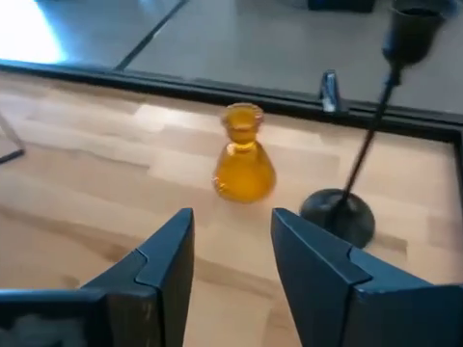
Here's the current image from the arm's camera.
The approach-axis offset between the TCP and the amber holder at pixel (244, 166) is 200mm.
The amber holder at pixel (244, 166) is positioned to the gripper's right.
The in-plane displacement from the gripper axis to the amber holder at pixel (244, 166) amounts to 23mm to the right and 46mm down.
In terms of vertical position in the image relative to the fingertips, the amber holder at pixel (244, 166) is further up.
